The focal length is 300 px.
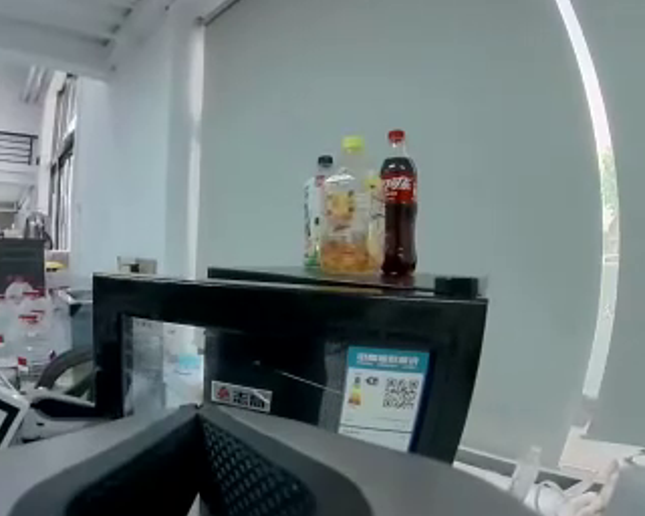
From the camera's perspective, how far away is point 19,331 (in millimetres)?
1248

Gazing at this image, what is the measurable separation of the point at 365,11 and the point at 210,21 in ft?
3.719

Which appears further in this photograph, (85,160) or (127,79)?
(85,160)

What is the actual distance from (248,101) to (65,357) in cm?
156.5

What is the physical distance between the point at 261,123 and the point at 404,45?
28.40 inches

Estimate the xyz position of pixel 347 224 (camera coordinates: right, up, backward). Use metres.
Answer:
(0.035, 0.045, -0.433)

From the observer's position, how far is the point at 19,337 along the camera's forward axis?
1.242m

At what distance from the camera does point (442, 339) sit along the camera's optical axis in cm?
26.4

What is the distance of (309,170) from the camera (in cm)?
127.7

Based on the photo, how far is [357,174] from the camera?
0.446 metres

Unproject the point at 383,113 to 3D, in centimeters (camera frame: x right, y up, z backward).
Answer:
(24.1, 50.7, -109.9)

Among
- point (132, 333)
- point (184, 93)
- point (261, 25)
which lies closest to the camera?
point (132, 333)

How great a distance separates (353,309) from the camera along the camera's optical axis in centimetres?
26.6

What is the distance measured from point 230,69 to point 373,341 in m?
1.750

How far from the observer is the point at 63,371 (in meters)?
0.993

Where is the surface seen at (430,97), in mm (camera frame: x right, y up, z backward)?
(387, 521, -1011)

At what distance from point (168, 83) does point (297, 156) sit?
96.8cm

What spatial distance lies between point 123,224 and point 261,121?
1238mm

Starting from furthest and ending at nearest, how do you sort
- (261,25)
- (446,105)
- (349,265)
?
(261,25) → (446,105) → (349,265)

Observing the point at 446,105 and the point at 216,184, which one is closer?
the point at 446,105

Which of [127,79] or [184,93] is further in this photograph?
[127,79]

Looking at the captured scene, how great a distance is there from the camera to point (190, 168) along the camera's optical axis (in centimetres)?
161.4

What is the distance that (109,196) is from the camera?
198.1cm
